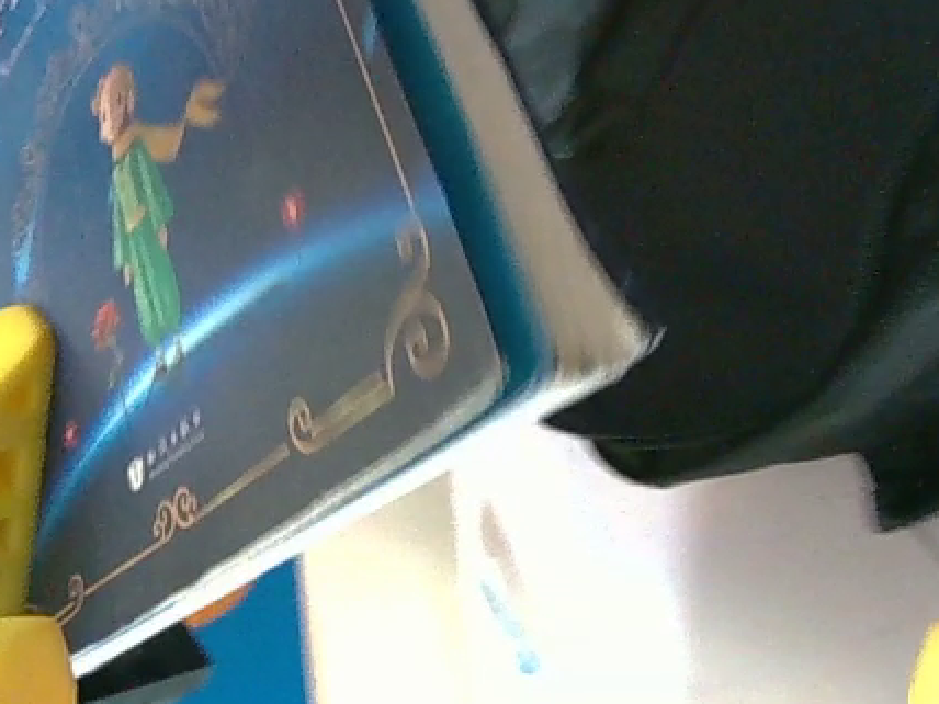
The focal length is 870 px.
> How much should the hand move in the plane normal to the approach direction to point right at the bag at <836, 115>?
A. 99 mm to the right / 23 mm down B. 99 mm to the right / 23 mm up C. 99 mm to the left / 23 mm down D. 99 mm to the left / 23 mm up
B
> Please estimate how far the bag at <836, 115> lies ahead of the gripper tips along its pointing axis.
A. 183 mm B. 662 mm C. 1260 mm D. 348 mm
A
